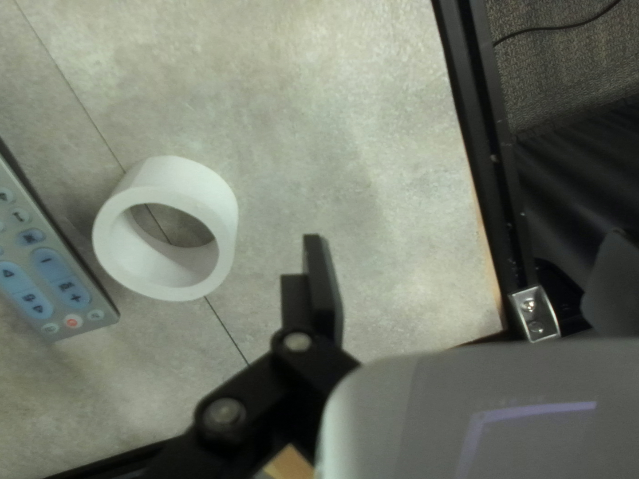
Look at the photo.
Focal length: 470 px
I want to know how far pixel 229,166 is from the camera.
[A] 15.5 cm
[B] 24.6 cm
B
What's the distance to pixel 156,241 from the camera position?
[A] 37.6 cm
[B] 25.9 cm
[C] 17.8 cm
B
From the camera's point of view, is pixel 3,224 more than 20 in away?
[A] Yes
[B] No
B
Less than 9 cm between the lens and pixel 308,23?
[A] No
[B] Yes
A
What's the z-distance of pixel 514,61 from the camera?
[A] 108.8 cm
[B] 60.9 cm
A
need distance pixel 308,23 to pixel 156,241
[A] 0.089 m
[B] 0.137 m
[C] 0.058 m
B
